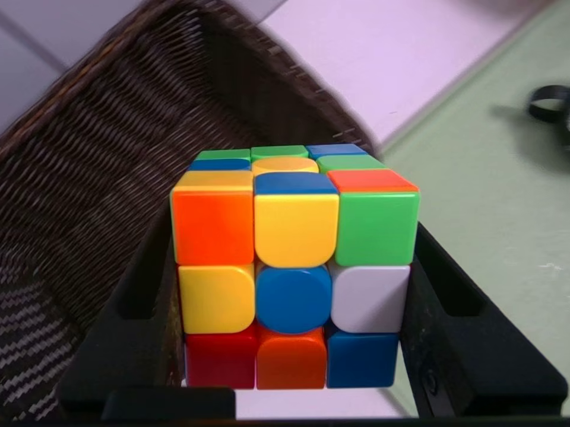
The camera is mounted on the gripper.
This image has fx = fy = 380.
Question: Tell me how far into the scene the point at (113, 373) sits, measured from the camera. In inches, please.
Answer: Somewhere near 2.6in.

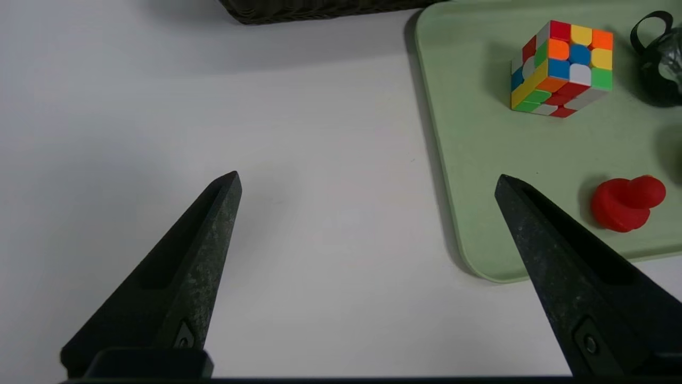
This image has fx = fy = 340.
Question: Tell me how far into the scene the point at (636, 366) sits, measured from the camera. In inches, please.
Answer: Somewhere near 2.5in.

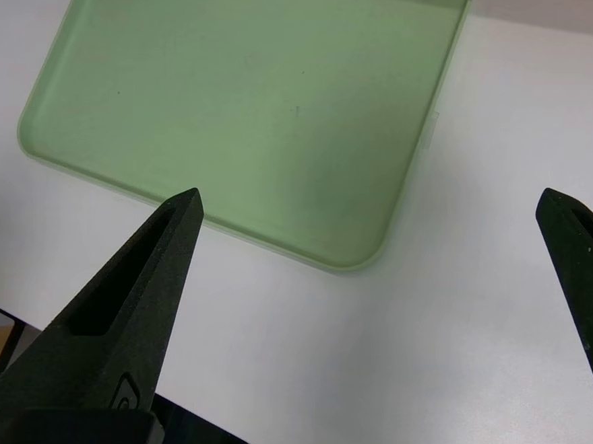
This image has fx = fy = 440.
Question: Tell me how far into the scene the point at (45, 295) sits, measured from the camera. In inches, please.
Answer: Somewhere near 16.3in.

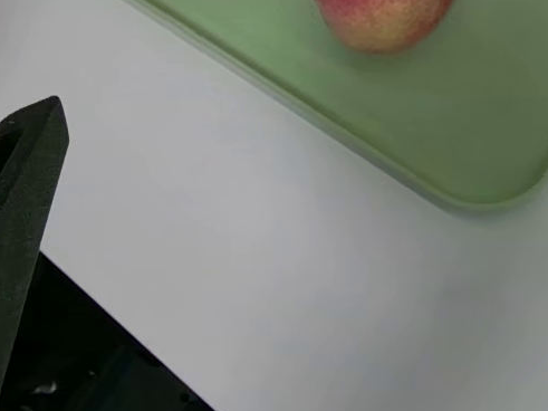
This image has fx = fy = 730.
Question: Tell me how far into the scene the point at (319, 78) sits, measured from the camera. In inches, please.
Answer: Somewhere near 14.3in.

